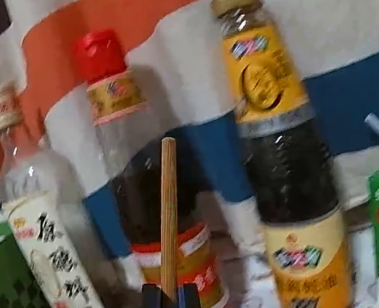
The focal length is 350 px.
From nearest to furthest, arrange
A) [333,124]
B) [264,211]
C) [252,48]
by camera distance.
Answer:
[252,48]
[264,211]
[333,124]

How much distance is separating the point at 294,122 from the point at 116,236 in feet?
0.59

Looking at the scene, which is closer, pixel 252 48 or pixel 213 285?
pixel 252 48

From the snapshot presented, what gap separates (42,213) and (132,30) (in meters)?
0.16

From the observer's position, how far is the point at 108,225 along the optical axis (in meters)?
0.29

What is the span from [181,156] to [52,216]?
0.373ft

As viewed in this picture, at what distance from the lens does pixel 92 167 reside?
0.908ft

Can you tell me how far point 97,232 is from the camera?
0.30 metres

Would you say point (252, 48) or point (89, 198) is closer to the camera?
point (252, 48)

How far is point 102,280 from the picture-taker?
28.4cm

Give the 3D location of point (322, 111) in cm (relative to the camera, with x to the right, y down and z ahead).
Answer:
(9.6, -3.3, 23.8)

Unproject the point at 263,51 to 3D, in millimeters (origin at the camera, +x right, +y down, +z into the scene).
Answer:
(43, -61, 196)

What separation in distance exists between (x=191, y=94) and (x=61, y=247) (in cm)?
15.9

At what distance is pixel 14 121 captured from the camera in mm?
265

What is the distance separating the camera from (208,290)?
25.5cm

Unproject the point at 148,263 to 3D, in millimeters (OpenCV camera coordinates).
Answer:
(-30, 81, 248)

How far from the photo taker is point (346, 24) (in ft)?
0.70

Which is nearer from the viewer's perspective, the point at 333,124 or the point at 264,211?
the point at 264,211

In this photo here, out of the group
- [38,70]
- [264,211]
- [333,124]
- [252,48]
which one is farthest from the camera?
[38,70]

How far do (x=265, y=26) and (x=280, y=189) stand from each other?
99 mm

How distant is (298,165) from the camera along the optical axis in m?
0.20

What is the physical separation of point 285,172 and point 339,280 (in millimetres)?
88

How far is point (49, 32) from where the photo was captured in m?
0.25
